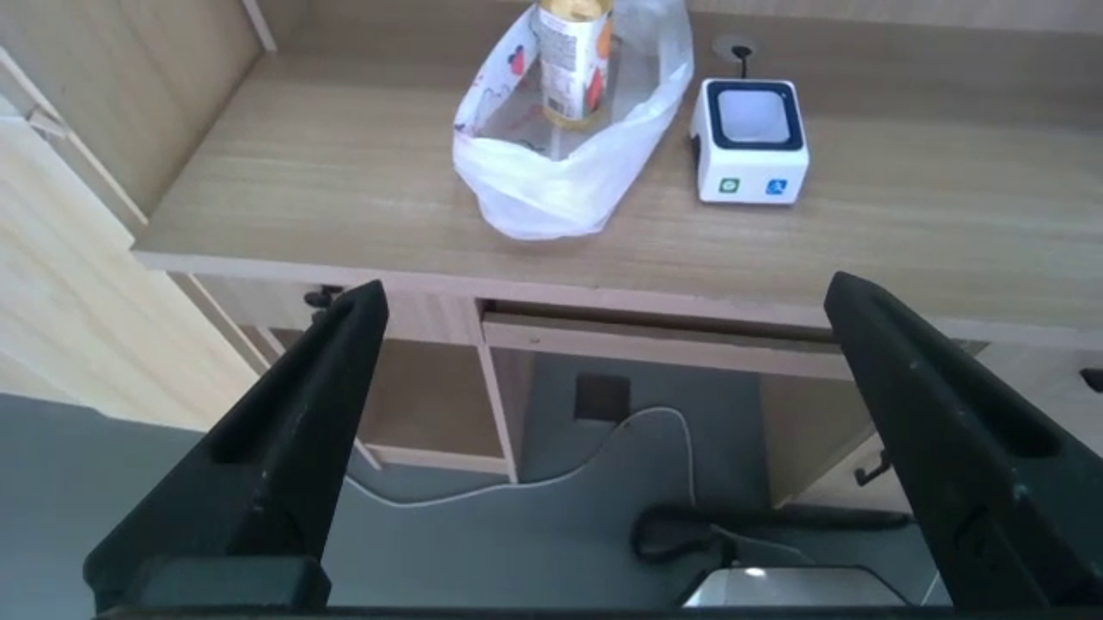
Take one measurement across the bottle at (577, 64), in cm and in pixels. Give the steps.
Actual size ≈ 6.9 cm
Edges: (542, 64), (609, 64)
Size in the image = 609 − 542 = 67 px
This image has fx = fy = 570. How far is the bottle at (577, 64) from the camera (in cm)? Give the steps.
Distance from the camera = focal length × actual size ÷ size in the image = 570 × 6.9 ÷ 67 = 58.7 cm
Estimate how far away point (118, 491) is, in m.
1.149
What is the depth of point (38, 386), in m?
1.073
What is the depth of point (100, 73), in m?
0.523
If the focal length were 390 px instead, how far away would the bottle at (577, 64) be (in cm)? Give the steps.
Distance from the camera = focal length × actual size ÷ size in the image = 390 × 6.9 ÷ 67 = 40.2 cm
